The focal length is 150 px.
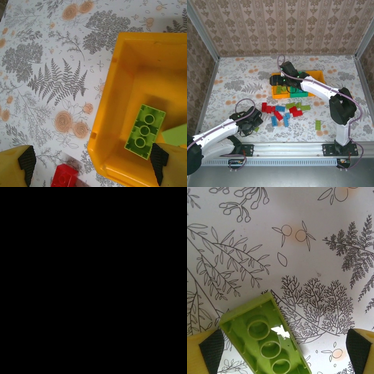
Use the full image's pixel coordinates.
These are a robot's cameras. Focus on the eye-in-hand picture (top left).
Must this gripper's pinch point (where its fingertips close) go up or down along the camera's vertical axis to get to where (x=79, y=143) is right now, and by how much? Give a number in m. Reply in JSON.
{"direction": "down", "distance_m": 0.051}

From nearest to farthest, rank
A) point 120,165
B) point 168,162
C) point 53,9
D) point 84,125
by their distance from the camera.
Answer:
point 168,162, point 120,165, point 84,125, point 53,9

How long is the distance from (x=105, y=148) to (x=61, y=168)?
0.321 feet

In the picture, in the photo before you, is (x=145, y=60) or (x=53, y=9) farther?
(x=53, y=9)

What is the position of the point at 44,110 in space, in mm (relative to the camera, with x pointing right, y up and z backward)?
(-100, -34, -312)

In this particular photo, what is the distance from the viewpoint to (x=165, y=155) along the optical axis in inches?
3.06

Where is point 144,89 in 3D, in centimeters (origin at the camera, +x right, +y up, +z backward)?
(7.6, 0.6, -22.7)

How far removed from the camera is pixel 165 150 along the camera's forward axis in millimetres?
78

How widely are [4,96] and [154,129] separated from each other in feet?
1.184

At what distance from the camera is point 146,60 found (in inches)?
8.30

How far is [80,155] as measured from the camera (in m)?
0.256

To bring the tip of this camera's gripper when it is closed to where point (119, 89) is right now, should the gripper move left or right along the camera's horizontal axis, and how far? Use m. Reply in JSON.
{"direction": "right", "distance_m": 0.033}

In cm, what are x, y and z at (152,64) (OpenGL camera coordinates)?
(8.5, 4.2, -21.9)

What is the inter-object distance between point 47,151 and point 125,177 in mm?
167

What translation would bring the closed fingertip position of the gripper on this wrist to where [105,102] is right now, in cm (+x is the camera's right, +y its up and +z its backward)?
(1.3, 2.5, -7.7)

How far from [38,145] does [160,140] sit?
0.225 m

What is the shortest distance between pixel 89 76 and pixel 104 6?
144 mm

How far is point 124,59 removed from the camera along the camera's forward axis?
185mm

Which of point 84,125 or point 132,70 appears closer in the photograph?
point 132,70

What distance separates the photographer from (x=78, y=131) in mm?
266

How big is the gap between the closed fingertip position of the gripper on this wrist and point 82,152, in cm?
17.5

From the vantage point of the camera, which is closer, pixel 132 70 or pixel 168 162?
pixel 168 162

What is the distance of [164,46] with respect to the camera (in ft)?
0.538

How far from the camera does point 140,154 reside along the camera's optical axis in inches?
7.55

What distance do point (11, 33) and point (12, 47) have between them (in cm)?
4.7

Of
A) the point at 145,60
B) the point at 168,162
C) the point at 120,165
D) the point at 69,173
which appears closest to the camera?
the point at 168,162
